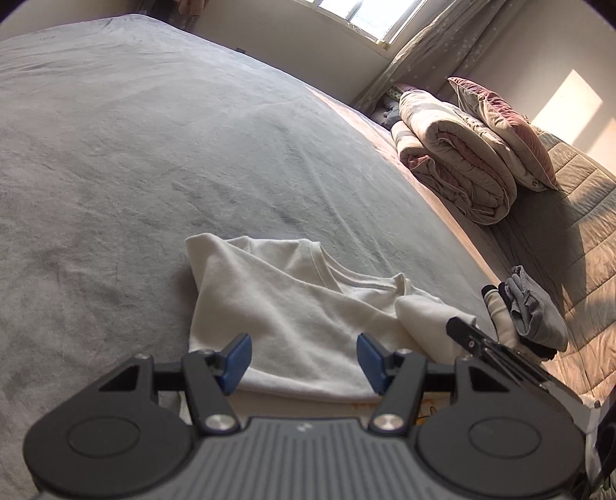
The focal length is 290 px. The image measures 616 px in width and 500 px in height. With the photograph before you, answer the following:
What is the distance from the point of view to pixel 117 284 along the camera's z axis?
0.571 ft

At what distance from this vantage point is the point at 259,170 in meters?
0.38

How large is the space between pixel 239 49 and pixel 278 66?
356mm

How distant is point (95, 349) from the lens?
140mm

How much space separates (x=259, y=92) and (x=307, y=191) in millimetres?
460

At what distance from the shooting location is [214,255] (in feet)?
0.68

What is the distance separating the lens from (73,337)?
0.440ft

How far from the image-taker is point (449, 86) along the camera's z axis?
5.827 feet

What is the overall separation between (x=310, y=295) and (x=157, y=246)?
141 millimetres

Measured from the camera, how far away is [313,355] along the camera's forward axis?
224mm

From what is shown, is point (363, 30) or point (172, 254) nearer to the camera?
point (172, 254)

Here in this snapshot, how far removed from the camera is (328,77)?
6.303 feet

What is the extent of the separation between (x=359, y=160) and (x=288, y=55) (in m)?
1.84

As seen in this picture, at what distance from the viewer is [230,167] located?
0.34 meters

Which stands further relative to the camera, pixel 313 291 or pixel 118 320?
pixel 313 291

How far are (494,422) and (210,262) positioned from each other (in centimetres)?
19.4

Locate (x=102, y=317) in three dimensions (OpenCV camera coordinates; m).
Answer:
(-0.132, 0.030, 0.154)

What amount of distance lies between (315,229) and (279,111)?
1.397 ft

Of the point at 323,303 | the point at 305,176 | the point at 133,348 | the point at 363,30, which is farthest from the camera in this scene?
the point at 363,30

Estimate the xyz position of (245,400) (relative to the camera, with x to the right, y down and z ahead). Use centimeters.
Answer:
(-3.8, 8.6, 17.5)

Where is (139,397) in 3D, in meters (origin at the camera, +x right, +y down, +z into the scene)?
(-0.044, 0.034, 0.062)

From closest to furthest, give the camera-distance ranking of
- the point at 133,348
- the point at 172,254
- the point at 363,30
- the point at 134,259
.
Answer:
the point at 133,348 < the point at 134,259 < the point at 172,254 < the point at 363,30

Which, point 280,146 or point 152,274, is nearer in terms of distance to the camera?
point 152,274
